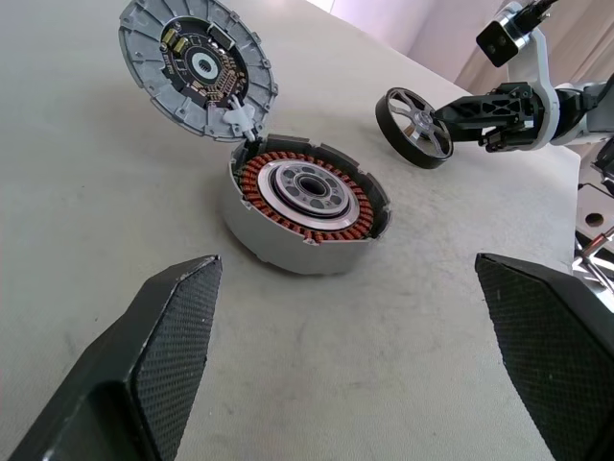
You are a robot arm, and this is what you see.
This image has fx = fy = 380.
**Question:** The point at column 489, row 117 is how far from the camera?
A: 13.3 inches
B: 28.8 inches
**Answer:** A

**Question:** Find the depth of the point at column 233, row 406.
A: 9.1 inches
B: 15.9 inches
C: 27.8 inches
D: 5.2 inches
**Answer:** D

**Question:** Next: the point at column 548, row 247 or the point at column 355, row 373, which is closer to the camera?
A: the point at column 548, row 247
B: the point at column 355, row 373
**Answer:** B

**Question:** What's the range from the camera to the point at column 572, row 294?
A: 28.4 inches
B: 6.0 inches
C: 13.1 inches
D: 2.8 inches
**Answer:** D

**Question:** Who's farther from the camera here, the point at column 280, row 179 or the point at column 595, row 409?
A: the point at column 280, row 179
B: the point at column 595, row 409
**Answer:** A

**Question:** how far is it the point at column 233, row 406 to the point at column 355, row 373
A: 0.3 inches
B: 0.6 inches
C: 1.1 inches
D: 2.1 inches
**Answer:** D

**Question:** how far is the point at column 572, row 294 from the point at column 280, row 179 in real life
A: 1.9 inches
B: 3.4 inches
C: 5.9 inches
**Answer:** C

**Question:** In three-dimensional space, how far apart are the point at column 548, row 247 and the point at column 595, row 409?
A: 6.7 inches
B: 4.0 inches
C: 11.1 inches
**Answer:** C

